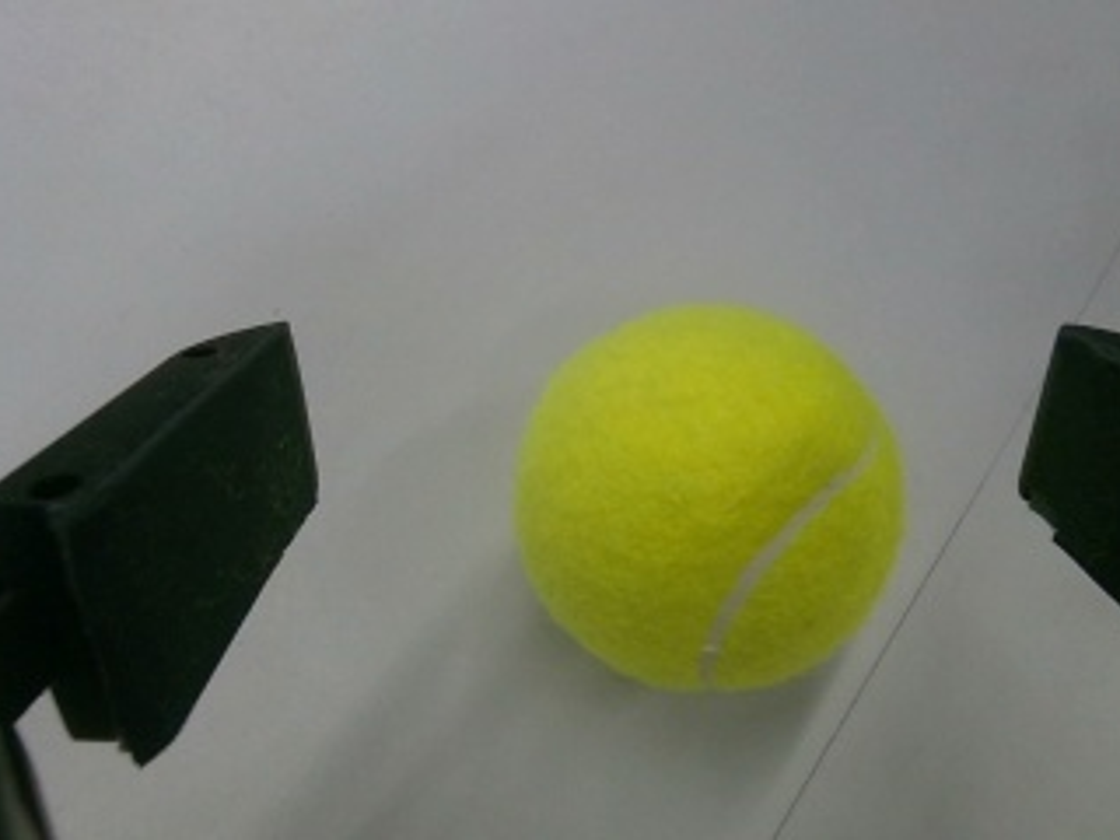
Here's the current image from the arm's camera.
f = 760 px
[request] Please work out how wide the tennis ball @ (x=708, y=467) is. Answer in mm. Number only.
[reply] 60
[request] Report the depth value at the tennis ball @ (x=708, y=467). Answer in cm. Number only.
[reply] 10.3
